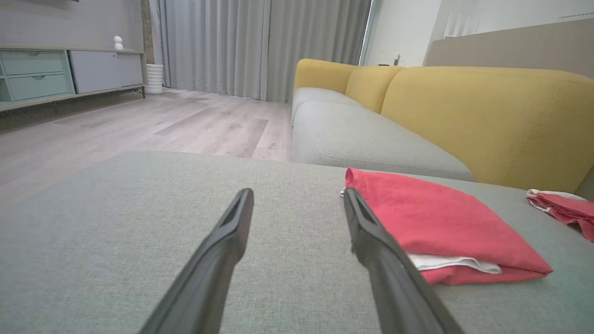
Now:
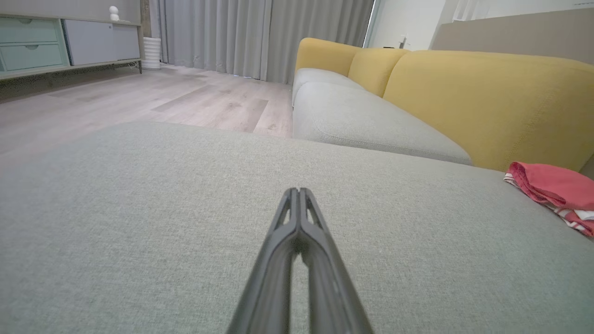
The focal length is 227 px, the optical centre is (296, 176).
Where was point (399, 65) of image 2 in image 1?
[394, 82]
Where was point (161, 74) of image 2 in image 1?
[164, 99]
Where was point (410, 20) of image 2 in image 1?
[403, 38]
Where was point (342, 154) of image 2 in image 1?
[340, 177]
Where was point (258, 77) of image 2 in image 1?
[258, 97]
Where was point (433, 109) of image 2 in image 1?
[430, 124]
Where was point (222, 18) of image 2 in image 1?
[222, 43]
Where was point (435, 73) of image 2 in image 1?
[431, 89]
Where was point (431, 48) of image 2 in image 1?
[425, 64]
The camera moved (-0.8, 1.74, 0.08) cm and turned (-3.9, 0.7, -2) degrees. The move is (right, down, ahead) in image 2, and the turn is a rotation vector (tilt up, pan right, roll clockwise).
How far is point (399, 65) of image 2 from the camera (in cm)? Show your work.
Same point in image 1: (394, 82)
Lens distortion: small
Corrected for the turn = (394, 82) rotated by (3.9, -0.7, 2) degrees = (397, 67)
Shift in x = 397 - 399 = -2 px, too small to triangulate
Estimated depth ~ 146.5 cm
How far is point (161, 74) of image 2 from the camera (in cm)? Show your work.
Same point in image 1: (164, 99)
Lens distortion: small
Corrected for the turn = (164, 99) rotated by (3.9, -0.7, 2) degrees = (160, 76)
Shift in y = 76 - 74 = 2 px, too small to triangulate
Estimated depth ~ 258.8 cm
